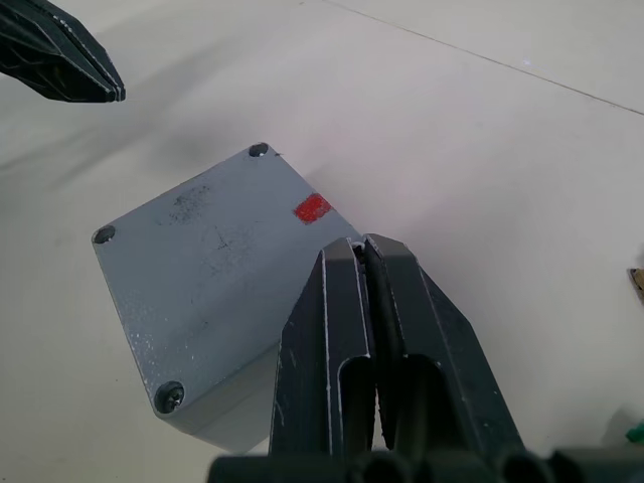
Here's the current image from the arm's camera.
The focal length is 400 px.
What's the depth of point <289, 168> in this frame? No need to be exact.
0.14 metres
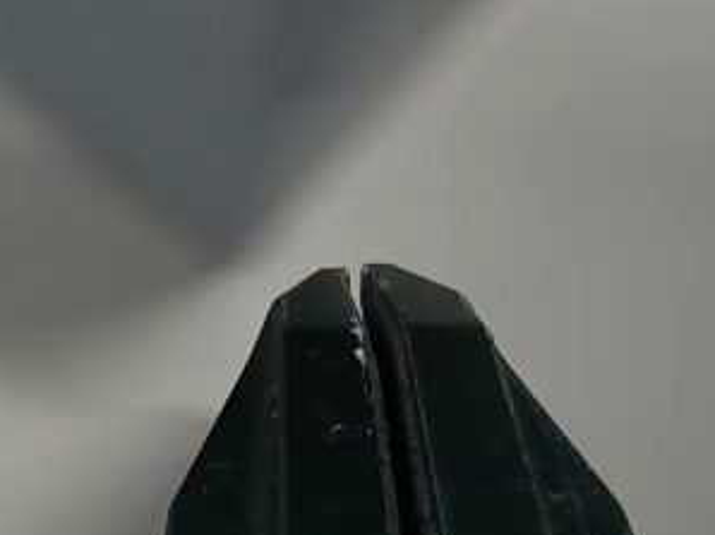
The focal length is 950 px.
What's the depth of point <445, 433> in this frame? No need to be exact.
0.07 metres
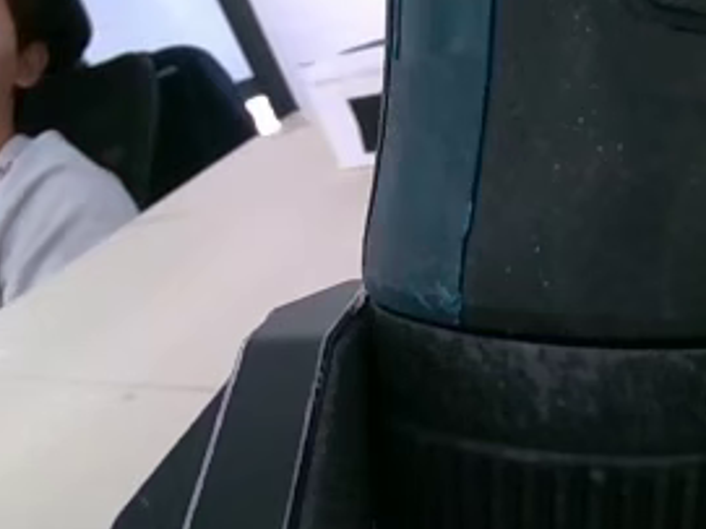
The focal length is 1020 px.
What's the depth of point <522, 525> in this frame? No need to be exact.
0.08 metres
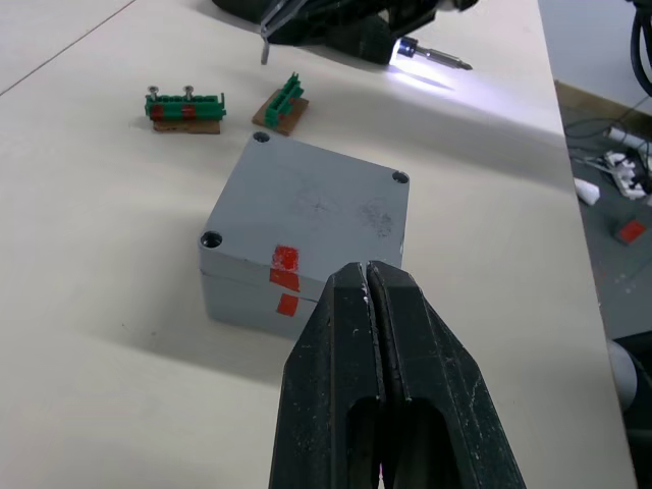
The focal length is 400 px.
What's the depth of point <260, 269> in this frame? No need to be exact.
0.14 metres
